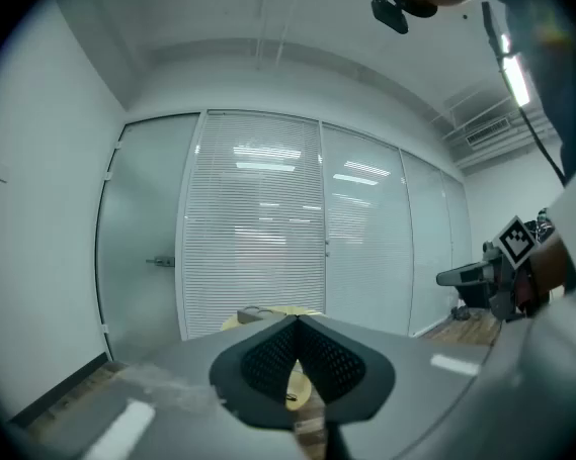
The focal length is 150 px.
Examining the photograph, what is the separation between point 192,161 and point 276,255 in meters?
0.992

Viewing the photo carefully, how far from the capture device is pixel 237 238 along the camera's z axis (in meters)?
1.065

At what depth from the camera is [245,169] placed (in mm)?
1138

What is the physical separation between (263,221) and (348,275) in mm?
832

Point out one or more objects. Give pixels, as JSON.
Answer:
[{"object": "table", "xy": [295, 384]}]

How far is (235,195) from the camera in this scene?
3.605ft

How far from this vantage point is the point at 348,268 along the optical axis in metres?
1.221

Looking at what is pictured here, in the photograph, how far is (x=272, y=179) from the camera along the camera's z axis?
3.854 ft

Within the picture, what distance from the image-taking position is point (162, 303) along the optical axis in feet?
2.924

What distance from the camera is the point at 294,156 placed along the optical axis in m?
1.239

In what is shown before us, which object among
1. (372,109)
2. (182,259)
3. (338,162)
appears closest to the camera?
(182,259)

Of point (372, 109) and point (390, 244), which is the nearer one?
point (390, 244)

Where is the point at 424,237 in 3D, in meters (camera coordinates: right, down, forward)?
(1.634, 0.076, 1.462)

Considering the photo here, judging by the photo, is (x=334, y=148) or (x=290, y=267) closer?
(x=290, y=267)

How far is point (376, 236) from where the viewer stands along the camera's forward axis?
1.317 meters

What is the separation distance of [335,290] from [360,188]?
96.0 centimetres

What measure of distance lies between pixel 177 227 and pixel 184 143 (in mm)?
735

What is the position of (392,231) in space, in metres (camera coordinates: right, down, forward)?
(1.055, 0.006, 1.370)
